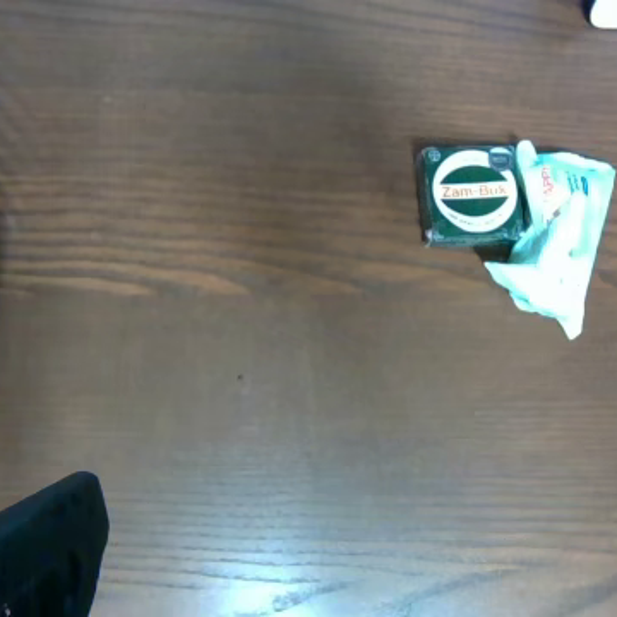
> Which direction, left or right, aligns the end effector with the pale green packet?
right
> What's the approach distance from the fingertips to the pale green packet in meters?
roughly 0.250 meters
